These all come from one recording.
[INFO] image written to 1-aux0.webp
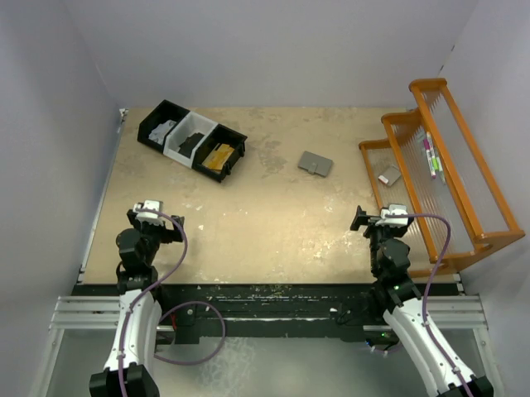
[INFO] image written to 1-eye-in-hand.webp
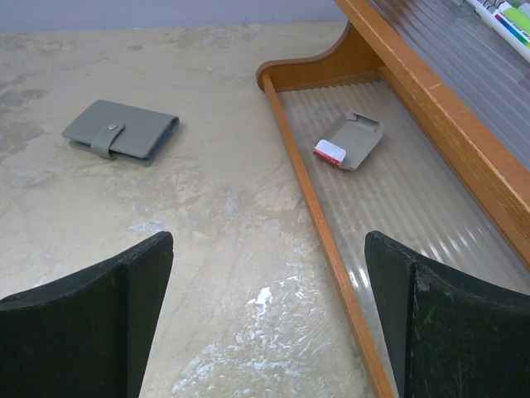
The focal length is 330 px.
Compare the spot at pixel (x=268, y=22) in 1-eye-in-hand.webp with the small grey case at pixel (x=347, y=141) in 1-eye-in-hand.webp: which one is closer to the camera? small grey case at pixel (x=347, y=141) in 1-eye-in-hand.webp
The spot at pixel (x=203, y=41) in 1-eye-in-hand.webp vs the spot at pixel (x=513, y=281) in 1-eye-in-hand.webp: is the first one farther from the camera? yes
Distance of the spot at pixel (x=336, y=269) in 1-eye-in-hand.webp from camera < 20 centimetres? no
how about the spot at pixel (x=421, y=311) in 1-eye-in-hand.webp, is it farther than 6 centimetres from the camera yes
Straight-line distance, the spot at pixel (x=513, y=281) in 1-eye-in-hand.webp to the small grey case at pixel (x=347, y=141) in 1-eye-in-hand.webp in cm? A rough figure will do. 20
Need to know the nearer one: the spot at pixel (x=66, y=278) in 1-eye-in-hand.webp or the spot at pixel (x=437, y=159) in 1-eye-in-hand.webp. spot at pixel (x=66, y=278) in 1-eye-in-hand.webp
